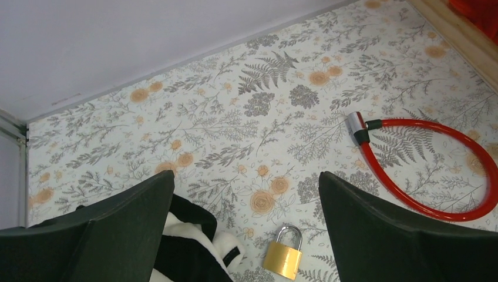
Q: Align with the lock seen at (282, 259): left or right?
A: Pretty sure it's right.
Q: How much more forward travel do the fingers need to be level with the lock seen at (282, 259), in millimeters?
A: Looks like 20 millimeters.
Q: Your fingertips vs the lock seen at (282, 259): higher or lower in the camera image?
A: The fingertips are higher in the camera image.
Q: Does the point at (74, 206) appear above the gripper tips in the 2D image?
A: No.
